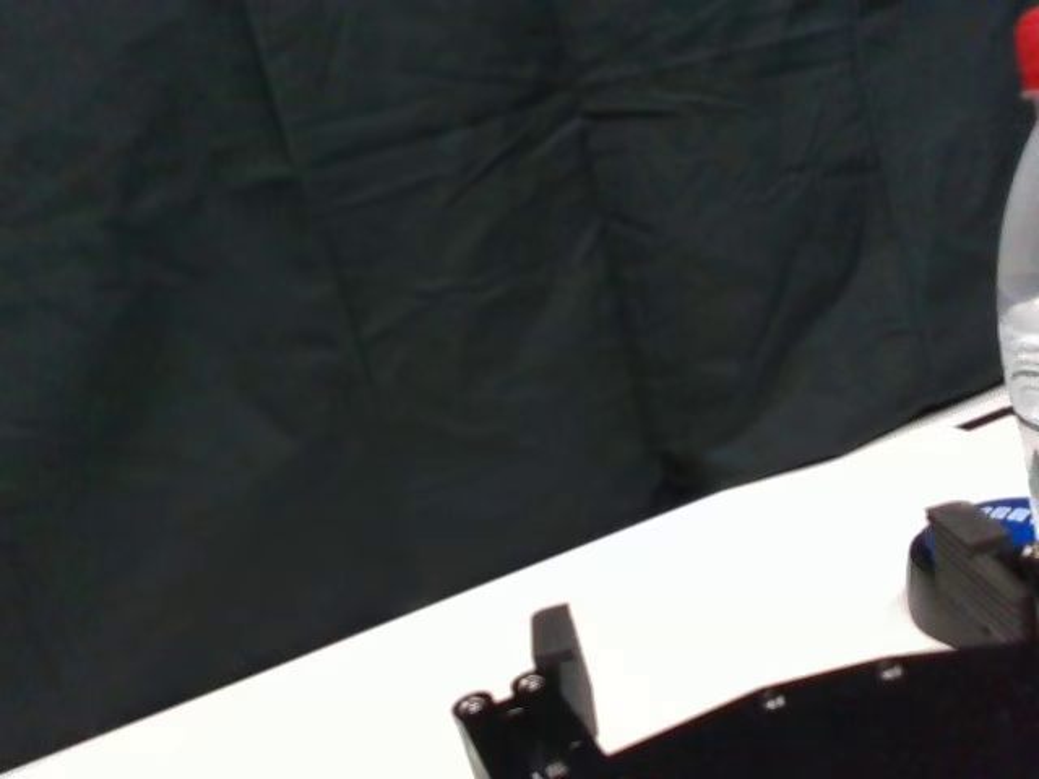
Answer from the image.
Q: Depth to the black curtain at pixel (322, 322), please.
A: Approximately 52.0 cm.
